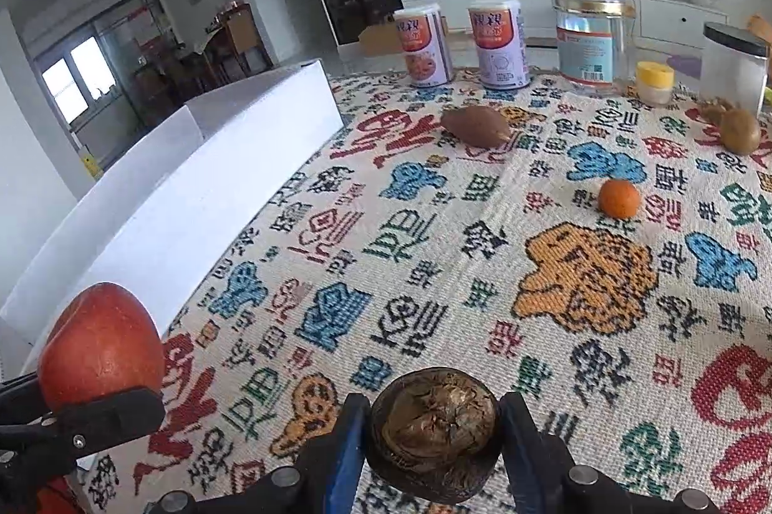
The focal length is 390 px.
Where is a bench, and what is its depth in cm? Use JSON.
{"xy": [551, 375], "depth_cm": 19.5}
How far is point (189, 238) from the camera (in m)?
0.294
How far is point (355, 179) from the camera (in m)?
0.359
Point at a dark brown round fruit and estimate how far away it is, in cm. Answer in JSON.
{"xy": [434, 441], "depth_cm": 9.5}
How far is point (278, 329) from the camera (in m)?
0.257
